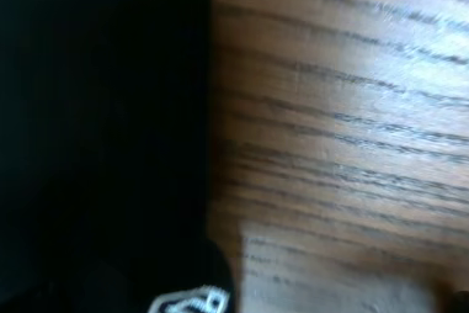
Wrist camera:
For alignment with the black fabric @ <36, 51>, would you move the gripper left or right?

left

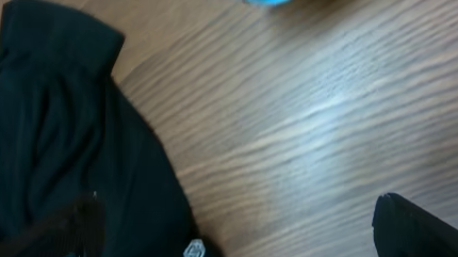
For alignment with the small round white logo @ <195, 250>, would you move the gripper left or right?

left

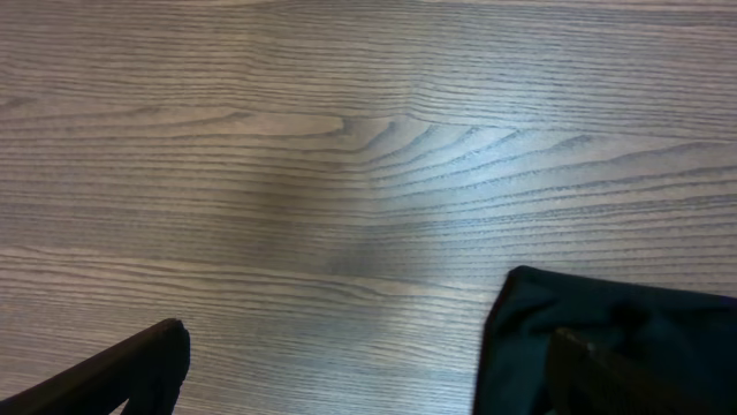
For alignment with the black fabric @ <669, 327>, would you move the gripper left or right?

right

